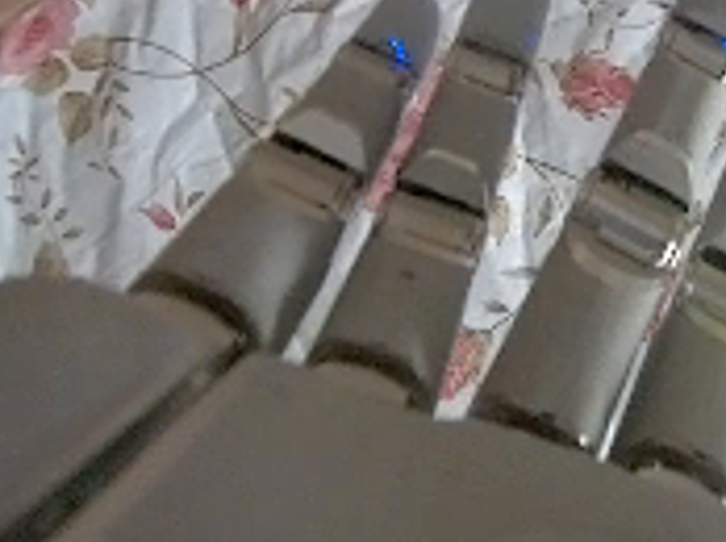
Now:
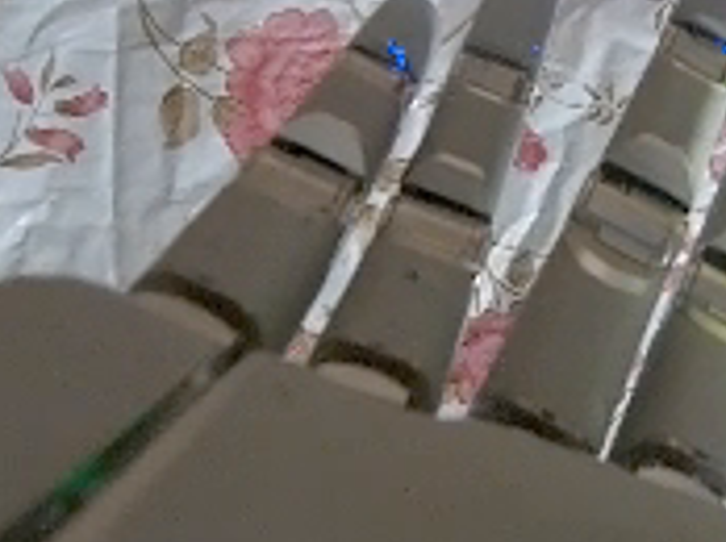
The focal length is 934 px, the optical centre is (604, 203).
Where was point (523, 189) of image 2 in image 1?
hidden
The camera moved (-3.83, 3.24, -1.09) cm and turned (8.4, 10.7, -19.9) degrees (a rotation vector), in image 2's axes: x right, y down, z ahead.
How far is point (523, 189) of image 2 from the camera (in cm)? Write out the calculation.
Match in image 1: hidden, so can't triangulate
Depth ≈ 53.8 cm
